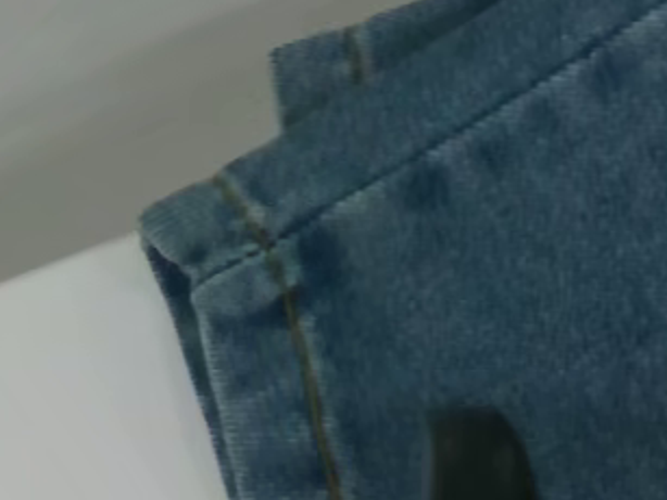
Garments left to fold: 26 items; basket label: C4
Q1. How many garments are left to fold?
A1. There are 26 items left to fold.

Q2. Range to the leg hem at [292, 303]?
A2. 23.3 centimetres

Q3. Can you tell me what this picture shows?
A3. It shows a close-up of a folded denim garment with stitched hems, lying on a pale surface, with a dark gripper tip at the bottom edge.

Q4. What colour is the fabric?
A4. The fabric is blue.

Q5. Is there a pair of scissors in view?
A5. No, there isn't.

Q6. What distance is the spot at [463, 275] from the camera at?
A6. 22.9 centimetres

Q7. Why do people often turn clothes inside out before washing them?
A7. It helps protect the outside of the clothes from fading and wear.

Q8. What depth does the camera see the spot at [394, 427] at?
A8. 22.7 centimetres

